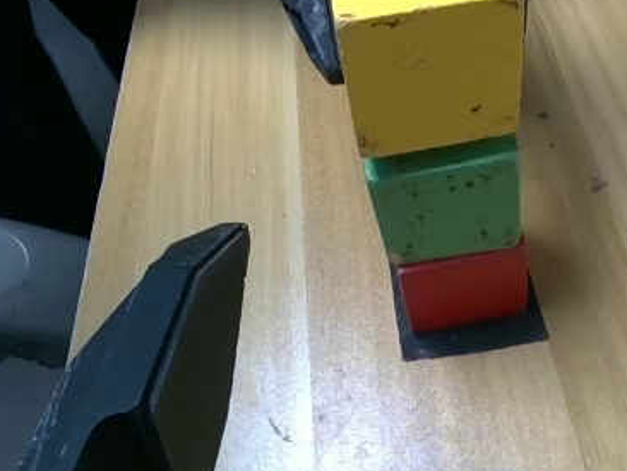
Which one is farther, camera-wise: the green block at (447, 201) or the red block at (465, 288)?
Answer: The red block.
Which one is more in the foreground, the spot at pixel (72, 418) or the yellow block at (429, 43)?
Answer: The spot at pixel (72, 418).
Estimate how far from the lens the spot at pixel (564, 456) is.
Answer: Approx. 7.6 in.
